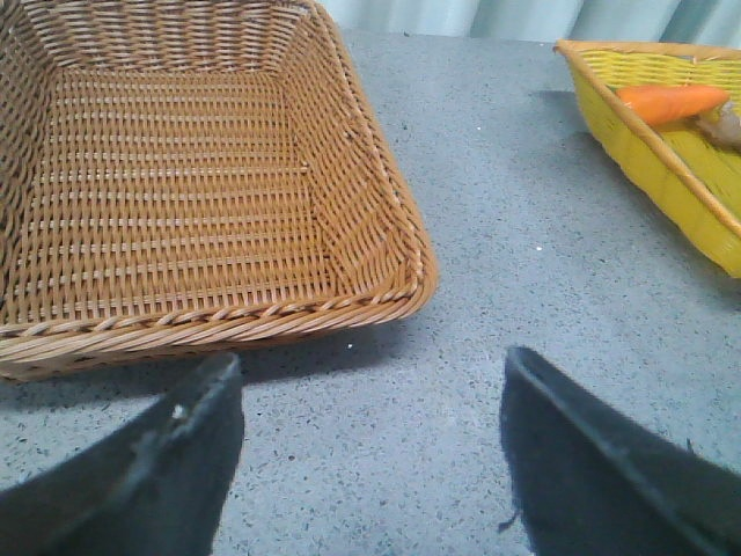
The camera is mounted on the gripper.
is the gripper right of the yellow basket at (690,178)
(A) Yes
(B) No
B

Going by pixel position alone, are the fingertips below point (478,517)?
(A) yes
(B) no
B

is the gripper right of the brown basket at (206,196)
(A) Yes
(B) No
A

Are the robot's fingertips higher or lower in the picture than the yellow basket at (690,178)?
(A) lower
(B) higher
A

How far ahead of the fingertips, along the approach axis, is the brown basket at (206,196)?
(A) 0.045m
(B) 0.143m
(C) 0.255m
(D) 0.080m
C

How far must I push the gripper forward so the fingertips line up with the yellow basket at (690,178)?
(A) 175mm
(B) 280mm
B

